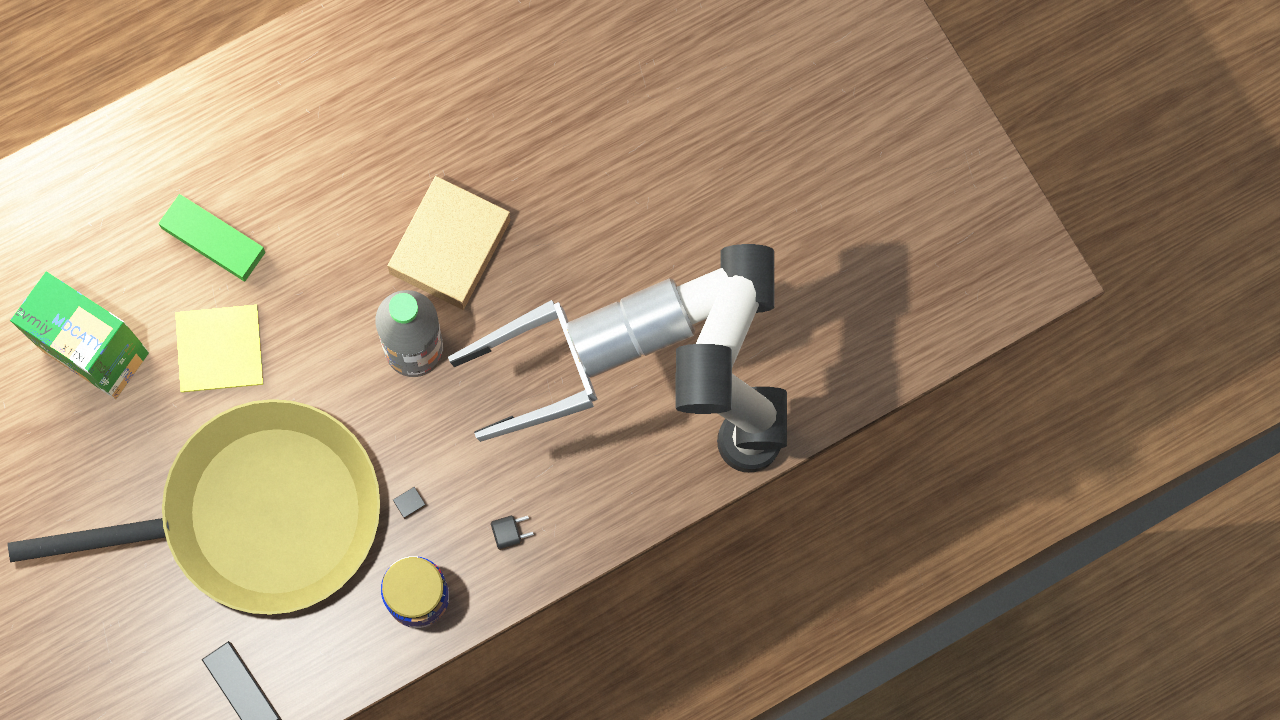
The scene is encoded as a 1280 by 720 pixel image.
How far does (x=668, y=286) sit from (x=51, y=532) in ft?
2.536

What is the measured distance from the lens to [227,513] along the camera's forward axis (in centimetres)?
250.1

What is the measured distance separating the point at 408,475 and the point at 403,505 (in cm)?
3.9

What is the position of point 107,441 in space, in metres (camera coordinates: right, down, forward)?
(-0.602, 0.092, 2.516)

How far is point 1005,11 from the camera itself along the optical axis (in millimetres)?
3538

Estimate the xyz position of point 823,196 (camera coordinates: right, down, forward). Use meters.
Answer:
(0.215, -0.192, 2.612)

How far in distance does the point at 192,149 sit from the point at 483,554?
1.913 feet

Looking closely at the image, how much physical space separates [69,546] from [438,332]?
1.524ft

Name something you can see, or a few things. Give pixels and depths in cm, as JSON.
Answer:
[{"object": "block", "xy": [212, 237], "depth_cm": 254.4}, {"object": "pan", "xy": [256, 509], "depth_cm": 250.4}]

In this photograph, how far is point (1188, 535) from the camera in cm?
337.9

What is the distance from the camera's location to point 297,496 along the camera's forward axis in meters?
2.509

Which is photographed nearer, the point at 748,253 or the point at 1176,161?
the point at 748,253

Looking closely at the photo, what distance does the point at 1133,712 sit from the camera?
3321 mm

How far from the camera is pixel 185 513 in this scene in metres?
2.489

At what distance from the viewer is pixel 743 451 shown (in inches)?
98.46

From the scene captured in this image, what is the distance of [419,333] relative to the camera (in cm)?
238.8

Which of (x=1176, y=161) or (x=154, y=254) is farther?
(x=1176, y=161)
